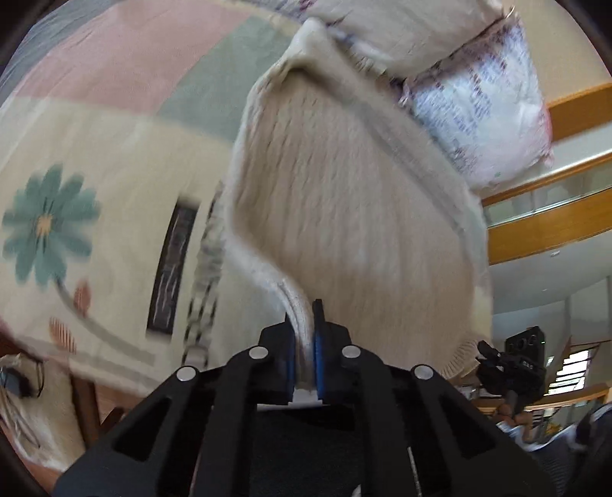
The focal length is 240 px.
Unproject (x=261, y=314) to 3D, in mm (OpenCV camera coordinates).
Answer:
(-27, 40, 143)

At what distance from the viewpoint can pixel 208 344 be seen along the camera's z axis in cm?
11.9

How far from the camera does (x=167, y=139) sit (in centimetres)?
12.8

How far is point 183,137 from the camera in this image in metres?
0.14

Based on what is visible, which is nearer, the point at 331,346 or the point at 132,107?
the point at 331,346

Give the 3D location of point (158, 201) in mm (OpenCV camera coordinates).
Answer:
(-87, -30, 120)

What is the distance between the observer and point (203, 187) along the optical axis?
0.14 m

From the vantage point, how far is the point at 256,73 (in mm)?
191

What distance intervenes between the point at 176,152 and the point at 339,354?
0.15 meters

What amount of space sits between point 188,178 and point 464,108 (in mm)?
533

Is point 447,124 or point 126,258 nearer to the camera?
point 126,258

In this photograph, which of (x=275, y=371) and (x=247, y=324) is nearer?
(x=275, y=371)

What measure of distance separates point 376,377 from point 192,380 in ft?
0.20

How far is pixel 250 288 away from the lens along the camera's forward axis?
144 mm

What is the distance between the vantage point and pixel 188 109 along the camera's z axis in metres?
0.14

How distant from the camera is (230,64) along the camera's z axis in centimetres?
17.3

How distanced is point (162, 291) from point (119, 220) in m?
0.05

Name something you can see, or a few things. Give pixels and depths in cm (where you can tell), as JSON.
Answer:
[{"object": "bed", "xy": [114, 152], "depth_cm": 10.3}, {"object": "pillows", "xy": [477, 103], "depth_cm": 32.0}, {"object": "cream knitted sweater", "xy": [344, 213]}]
